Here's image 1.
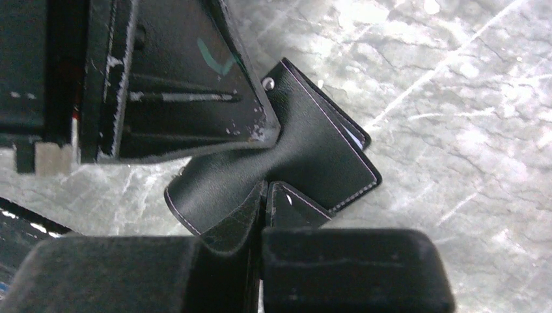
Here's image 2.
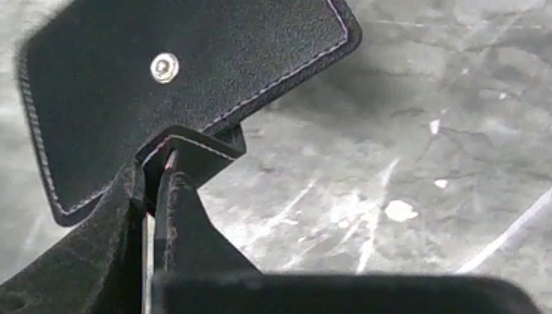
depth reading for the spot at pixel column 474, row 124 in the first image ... 16.0cm
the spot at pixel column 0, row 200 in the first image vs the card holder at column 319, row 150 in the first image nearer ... the card holder at column 319, row 150 in the first image
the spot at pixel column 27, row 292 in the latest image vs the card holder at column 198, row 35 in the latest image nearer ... the spot at pixel column 27, row 292 in the latest image
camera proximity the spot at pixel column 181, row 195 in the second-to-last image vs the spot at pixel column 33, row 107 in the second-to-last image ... the spot at pixel column 33, row 107 in the second-to-last image
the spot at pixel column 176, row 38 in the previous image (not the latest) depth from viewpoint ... 9.1cm
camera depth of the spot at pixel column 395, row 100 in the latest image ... 20.8cm
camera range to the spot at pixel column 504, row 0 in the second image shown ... 19.6cm
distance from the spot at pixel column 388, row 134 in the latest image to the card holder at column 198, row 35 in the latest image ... 7.1cm
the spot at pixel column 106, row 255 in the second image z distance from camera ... 9.2cm
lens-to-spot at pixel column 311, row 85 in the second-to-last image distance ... 15.3cm
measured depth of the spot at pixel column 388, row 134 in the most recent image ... 21.1cm
